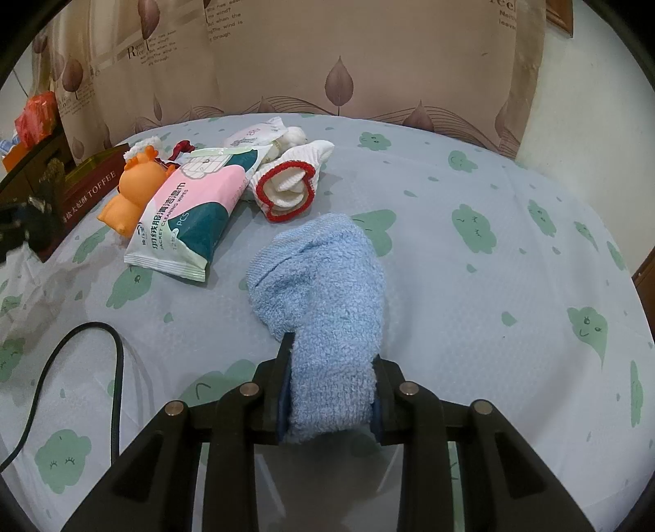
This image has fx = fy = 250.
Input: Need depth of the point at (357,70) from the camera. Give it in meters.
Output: Maybe 0.306 meters.
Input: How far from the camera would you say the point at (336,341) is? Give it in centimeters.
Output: It's about 9.3 centimeters away.
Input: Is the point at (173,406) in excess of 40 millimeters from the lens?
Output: yes
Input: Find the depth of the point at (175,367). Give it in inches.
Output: Approximately 4.6 inches.
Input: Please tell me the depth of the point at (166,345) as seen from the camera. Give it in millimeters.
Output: It's about 124 millimeters away.
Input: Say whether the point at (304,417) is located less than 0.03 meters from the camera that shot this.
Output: no
